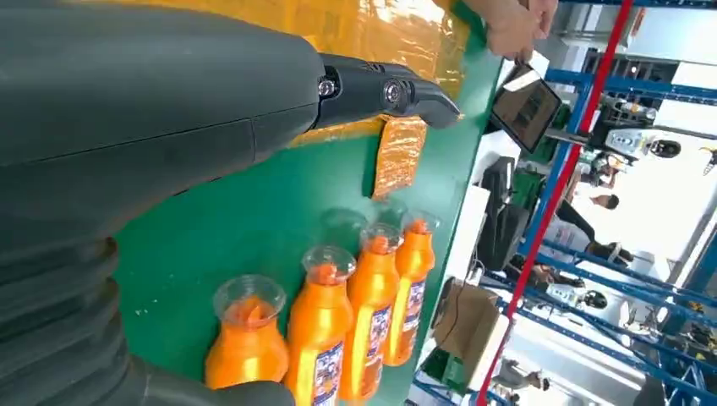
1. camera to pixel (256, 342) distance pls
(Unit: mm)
333 millimetres, roughly.
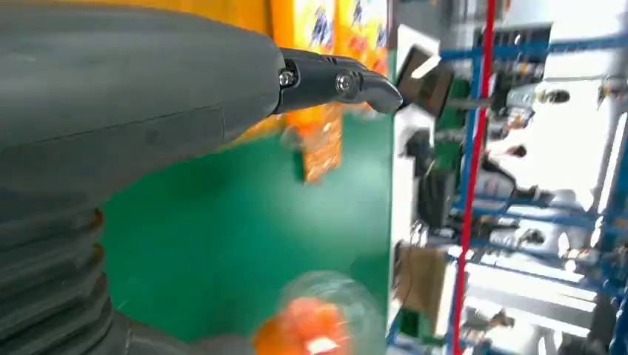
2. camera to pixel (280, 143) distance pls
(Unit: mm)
453 millimetres, roughly.
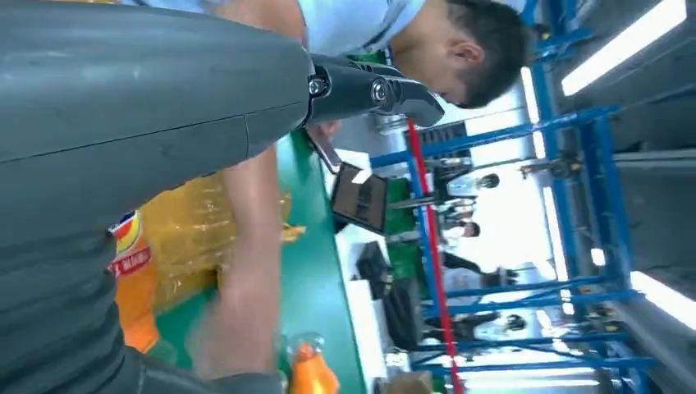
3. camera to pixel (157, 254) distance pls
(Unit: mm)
358 millimetres, roughly.
